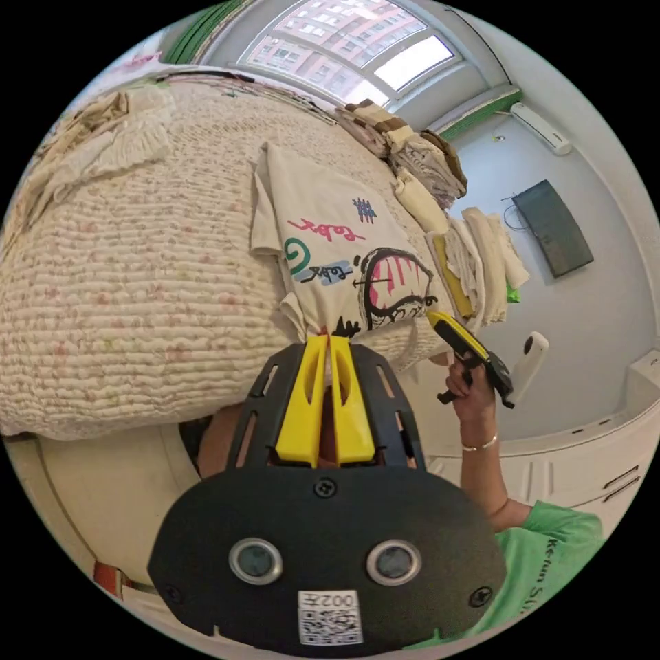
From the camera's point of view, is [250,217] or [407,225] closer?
[250,217]

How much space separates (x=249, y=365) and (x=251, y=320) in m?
0.04

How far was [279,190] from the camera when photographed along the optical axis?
0.18m

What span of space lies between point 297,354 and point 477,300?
55.6cm

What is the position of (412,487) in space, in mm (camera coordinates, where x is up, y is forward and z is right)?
(-44, 44, 24)

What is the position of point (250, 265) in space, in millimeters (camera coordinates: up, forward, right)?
(67, 165, -77)

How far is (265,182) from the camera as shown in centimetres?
20.1

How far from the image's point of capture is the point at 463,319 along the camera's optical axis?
0.50m

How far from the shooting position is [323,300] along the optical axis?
0.18 meters

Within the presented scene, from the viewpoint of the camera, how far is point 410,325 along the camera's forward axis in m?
0.32

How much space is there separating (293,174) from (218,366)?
25.3cm

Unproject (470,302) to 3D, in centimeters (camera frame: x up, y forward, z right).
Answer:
(10.0, 46.8, 39.3)

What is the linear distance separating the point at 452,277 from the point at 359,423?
0.58 meters

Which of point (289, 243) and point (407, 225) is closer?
point (289, 243)

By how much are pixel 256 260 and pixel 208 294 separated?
59 mm

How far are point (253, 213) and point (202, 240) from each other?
7.2cm

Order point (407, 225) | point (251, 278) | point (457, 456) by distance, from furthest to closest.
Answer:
point (457, 456)
point (407, 225)
point (251, 278)

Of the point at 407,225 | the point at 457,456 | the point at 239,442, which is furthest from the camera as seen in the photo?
the point at 457,456

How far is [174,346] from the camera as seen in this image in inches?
4.52

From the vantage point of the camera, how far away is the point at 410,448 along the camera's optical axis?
2.45 inches

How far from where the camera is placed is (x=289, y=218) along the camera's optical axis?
0.18 m

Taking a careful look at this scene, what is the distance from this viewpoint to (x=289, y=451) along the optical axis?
0.06m
